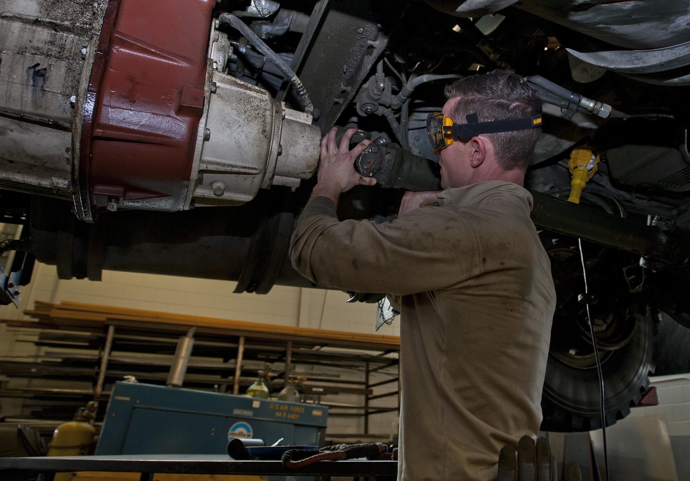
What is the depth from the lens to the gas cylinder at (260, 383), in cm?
407.0
